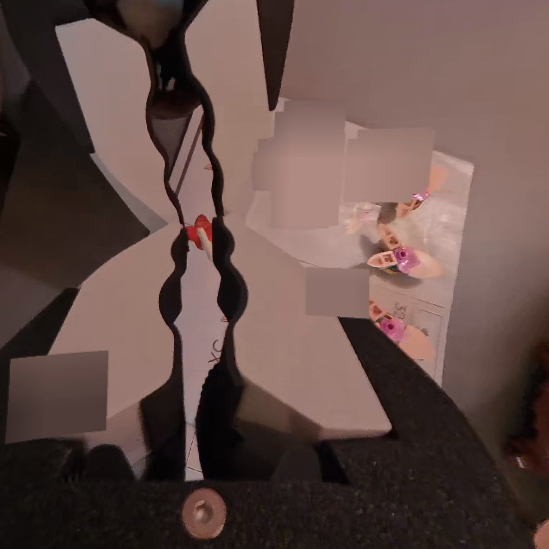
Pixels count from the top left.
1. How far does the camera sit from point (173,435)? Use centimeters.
Roughly 18.4 centimeters.
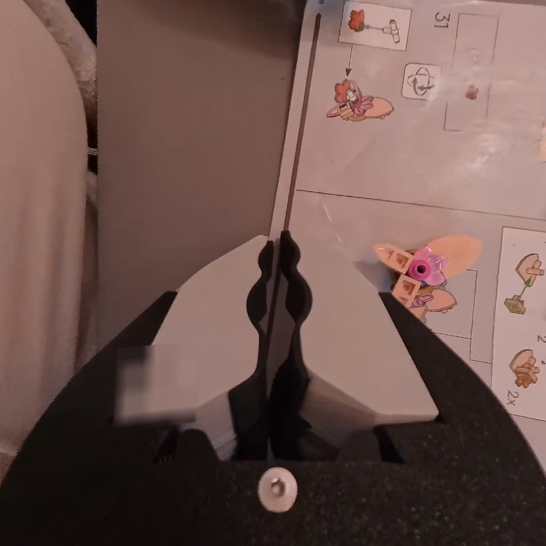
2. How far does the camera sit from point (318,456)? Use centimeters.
Roughly 13.6 centimeters.
